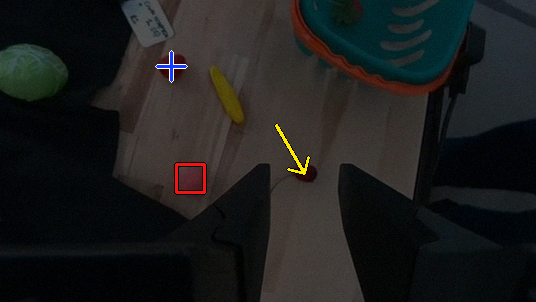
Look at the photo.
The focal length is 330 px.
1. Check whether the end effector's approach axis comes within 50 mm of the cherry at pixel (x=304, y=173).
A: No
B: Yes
A: No
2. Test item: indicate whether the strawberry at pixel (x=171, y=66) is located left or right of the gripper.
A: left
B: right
A: left
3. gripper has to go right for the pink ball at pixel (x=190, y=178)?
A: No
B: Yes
A: No
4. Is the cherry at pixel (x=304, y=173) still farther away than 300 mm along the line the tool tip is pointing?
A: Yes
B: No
B: No
